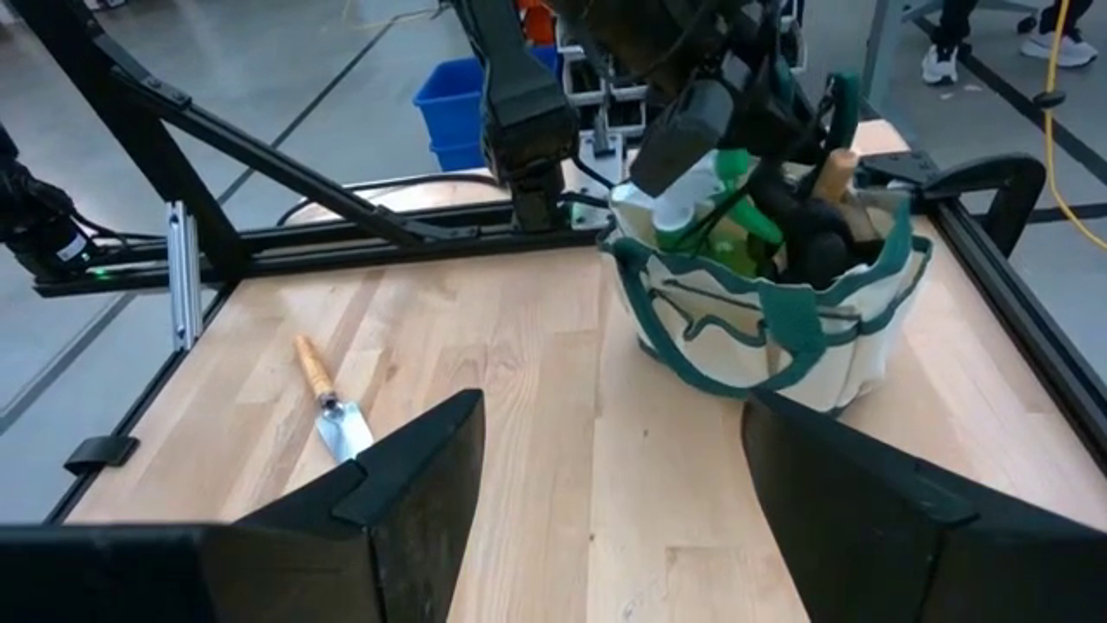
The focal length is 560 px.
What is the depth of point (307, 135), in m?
3.119
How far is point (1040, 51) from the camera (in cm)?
245.8
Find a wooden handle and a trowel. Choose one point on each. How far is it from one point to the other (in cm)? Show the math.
Wooden handle: at (839, 166), depth: about 30.8 cm
Trowel: at (339, 423), depth: about 45.4 cm
Gap across the image: about 37.4 cm
Depth gap = 45.4 - 30.8 = 14.6 cm
Straight-line distance = sqrt(gap across the image^2 + depth gap^2) = sqrt(37.4^2 + 14.6^2) = 40.1 cm
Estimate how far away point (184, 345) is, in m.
0.570
